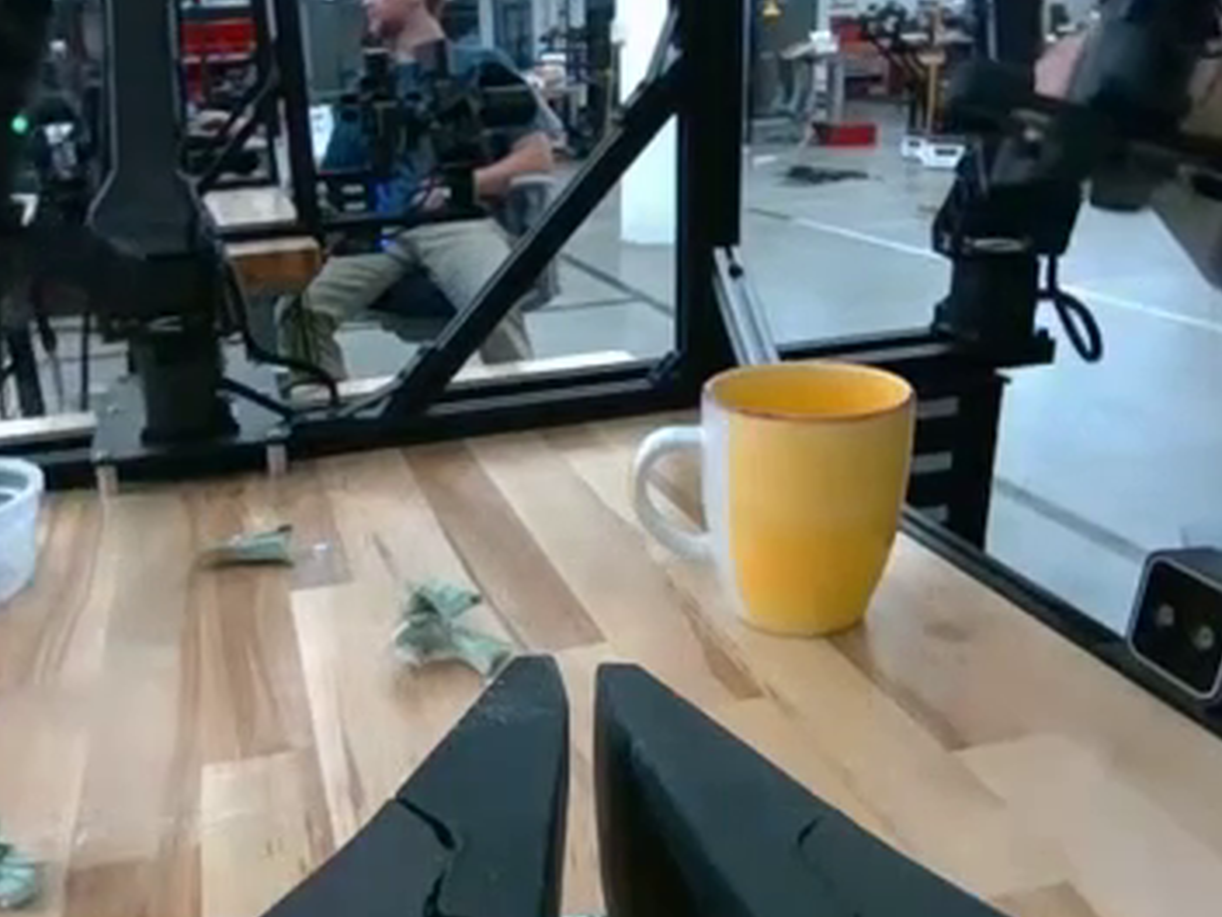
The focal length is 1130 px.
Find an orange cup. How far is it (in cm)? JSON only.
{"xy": [810, 494], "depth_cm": 45.5}
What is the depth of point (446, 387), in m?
0.797
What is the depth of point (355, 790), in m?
0.407
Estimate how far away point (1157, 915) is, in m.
0.325
